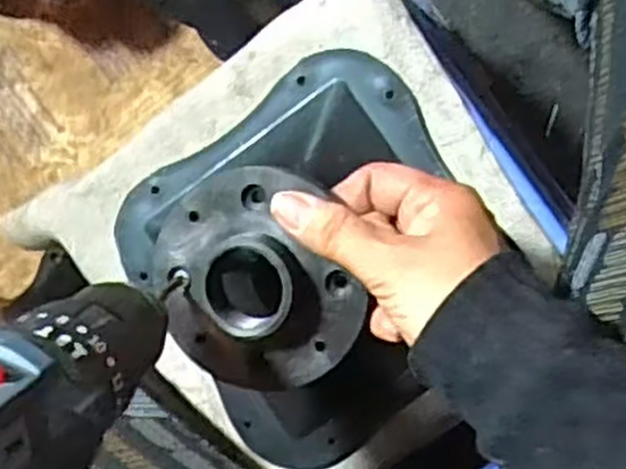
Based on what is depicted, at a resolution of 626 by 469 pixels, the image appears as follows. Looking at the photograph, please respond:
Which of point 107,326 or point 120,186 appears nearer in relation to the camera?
point 107,326

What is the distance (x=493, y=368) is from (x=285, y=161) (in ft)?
0.64

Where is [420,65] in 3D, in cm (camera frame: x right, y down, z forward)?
(5.9, -9.2, 45.8)

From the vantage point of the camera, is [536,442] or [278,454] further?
[278,454]

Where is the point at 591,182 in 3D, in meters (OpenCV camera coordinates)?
(0.123, -0.023, 0.369)

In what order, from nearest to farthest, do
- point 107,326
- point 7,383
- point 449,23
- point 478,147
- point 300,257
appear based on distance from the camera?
point 7,383, point 107,326, point 300,257, point 478,147, point 449,23

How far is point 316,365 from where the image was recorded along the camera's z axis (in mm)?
371

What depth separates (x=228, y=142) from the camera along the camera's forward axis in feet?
1.56

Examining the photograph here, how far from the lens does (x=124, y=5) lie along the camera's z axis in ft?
2.55

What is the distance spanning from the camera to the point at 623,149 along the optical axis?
1.145 feet

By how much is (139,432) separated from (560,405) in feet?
0.75

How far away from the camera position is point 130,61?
786mm

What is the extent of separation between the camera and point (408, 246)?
13.10 inches

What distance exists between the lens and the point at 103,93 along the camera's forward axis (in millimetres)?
784

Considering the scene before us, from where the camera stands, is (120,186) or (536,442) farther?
(120,186)

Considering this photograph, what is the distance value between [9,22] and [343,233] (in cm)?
57.3

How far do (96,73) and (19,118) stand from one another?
80 mm

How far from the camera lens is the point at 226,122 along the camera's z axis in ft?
1.57

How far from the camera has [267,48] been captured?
1.561 feet

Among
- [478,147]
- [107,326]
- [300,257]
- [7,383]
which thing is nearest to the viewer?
[7,383]

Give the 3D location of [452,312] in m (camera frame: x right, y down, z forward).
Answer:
(0.053, 0.029, 0.315)

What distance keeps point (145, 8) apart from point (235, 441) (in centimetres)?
44.3

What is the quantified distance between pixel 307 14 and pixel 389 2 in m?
0.05
